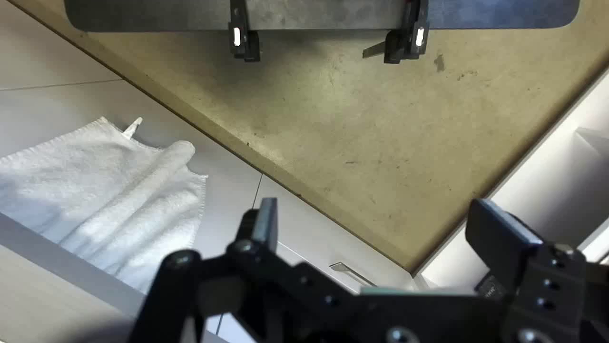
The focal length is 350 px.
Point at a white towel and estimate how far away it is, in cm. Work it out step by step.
Position in the image: (104, 192)
Edge pixels: (38, 145), (195, 234)
Apparent size = sqrt((195 - 38)^2 + (234 - 145)^2) = 180 px
Actual size: about 29.4 cm
Depth = focal length * actual size / apparent size = 350 * 29.4 / 180 = 57.2 cm
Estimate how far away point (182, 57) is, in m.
1.23
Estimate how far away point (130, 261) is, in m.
0.47
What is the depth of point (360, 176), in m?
1.36
